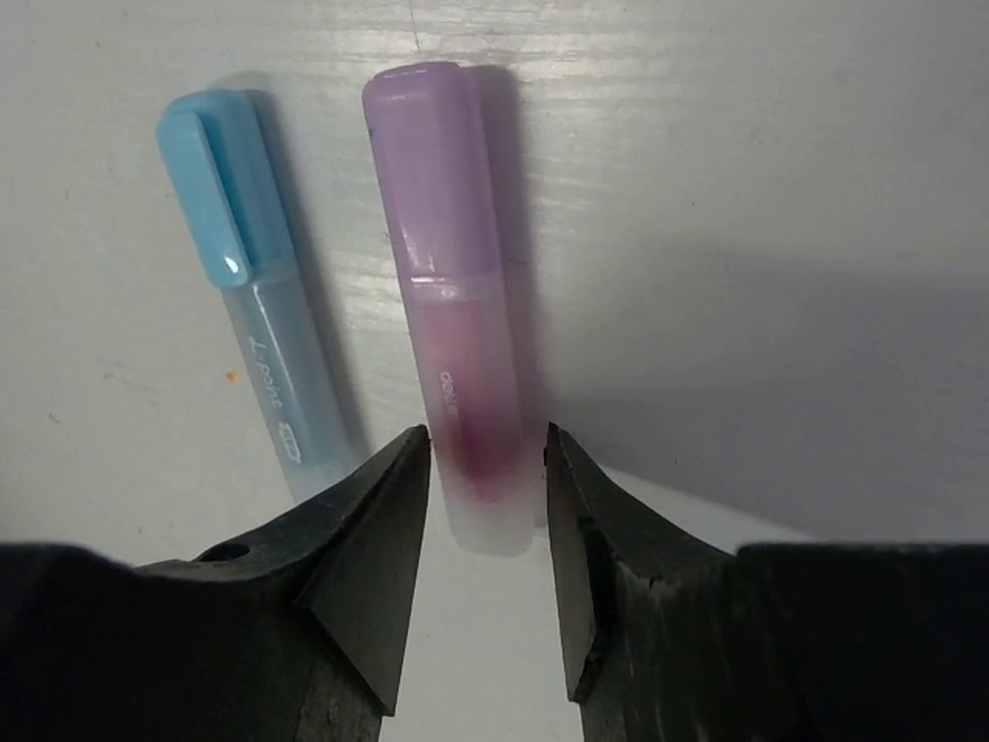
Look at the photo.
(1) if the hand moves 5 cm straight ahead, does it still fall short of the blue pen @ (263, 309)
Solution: No
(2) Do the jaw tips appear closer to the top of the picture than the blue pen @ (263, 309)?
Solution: No
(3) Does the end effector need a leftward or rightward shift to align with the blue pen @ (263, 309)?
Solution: Left
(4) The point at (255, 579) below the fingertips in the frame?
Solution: Yes
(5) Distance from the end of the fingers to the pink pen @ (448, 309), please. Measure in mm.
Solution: 36 mm
